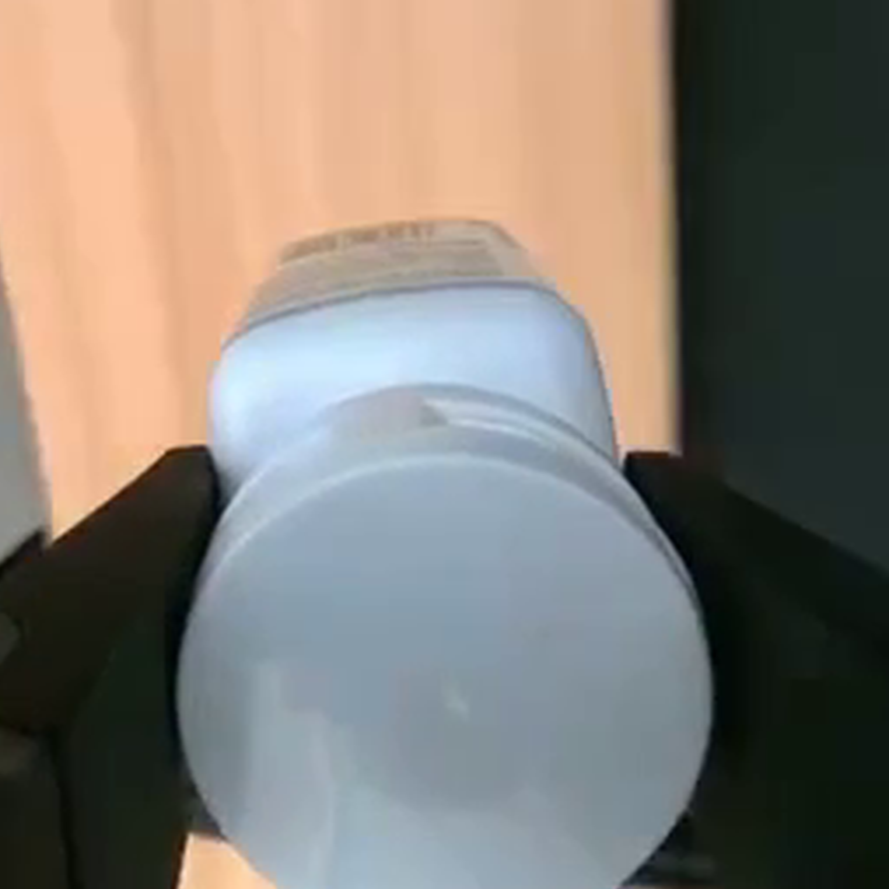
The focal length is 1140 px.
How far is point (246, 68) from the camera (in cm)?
29.9
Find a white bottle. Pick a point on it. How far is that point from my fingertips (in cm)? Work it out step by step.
Where the fingertips would meet: pixel (448, 500), depth ≈ 11.0 cm
White bottle: pixel (418, 589), depth ≈ 8.1 cm
Ahead = object depth − fingertip depth = 8.1 − 11.0 = -2.9 cm
Right of the fingertips ≈ -0.5 cm
Down from the fingertips ≈ 0.1 cm
Straight-line distance = √(ahead² + right² + down²) = √((-2.9)² + (-0.5)² + 0.1²) = 2.9 cm
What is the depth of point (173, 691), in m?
0.07
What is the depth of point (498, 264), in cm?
11.2
